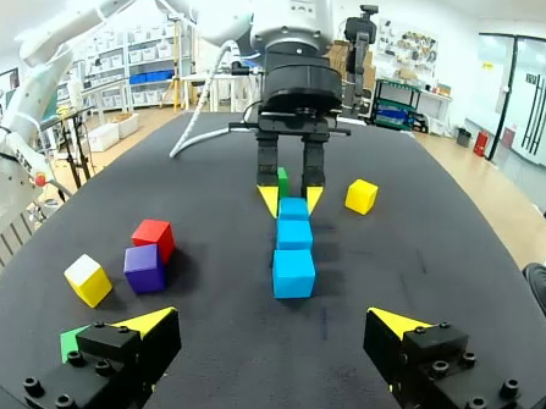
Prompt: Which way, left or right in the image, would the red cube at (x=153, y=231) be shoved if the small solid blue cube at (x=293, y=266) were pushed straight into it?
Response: left

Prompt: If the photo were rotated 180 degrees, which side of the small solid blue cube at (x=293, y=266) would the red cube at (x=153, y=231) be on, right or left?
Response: right

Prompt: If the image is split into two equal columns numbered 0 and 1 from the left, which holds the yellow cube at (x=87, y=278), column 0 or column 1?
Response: column 0

